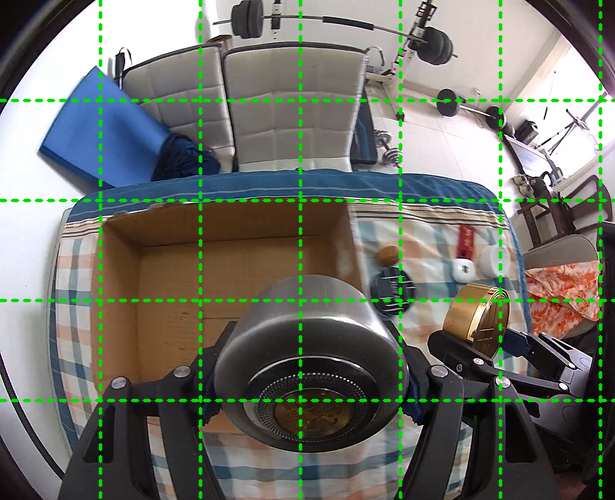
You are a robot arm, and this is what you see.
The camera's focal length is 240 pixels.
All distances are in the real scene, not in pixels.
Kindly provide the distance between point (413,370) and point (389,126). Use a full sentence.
A string stretched from point (413,370) to point (389,126) would measure 71.6 in.
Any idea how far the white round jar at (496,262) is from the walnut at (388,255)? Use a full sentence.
The distance from the white round jar at (496,262) to the walnut at (388,255) is 9.3 in.
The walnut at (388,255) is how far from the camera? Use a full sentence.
The distance from the camera to the walnut at (388,255) is 13.9 in.
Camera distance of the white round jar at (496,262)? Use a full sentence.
In this image, the depth of the white round jar at (496,262) is roughly 13.8 in.
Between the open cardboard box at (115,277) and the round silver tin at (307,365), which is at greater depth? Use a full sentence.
Of the open cardboard box at (115,277) and the round silver tin at (307,365), the one with the larger depth is the open cardboard box.
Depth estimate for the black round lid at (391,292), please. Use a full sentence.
In camera coordinates, the black round lid at (391,292) has a depth of 13.0 in.
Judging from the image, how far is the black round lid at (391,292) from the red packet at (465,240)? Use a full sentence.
The estimated distance from the red packet at (465,240) to the black round lid at (391,292) is 8.2 in.
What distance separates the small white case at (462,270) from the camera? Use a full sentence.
The small white case at (462,270) sits 14.2 in from the camera.
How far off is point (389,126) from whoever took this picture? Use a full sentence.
The distance between the lens and point (389,126) is 57.7 in.
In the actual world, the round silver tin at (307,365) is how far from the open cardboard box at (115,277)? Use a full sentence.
The real-world distance between the round silver tin at (307,365) and the open cardboard box at (115,277) is approximately 13.0 in.
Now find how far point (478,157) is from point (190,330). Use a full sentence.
From point (190,330) to point (478,157) it is 90.5 in.
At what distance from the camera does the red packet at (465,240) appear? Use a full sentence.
The depth of the red packet at (465,240) is 15.1 in.
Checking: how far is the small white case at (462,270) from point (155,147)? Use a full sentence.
The direct distance between the small white case at (462,270) and point (155,147) works out to 36.4 in.
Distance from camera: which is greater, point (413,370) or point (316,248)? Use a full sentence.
From the camera's viewpoint, the farther of point (413,370) and point (316,248) is point (316,248).
